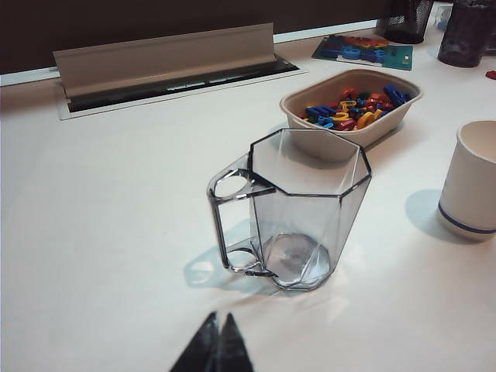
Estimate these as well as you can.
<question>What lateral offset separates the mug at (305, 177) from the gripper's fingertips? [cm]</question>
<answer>Right 4.7 cm</answer>
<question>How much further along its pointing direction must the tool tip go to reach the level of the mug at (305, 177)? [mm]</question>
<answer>177 mm</answer>
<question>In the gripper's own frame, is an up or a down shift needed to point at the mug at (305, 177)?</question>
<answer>Down</answer>
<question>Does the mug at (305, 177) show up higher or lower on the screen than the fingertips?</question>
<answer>Higher</answer>
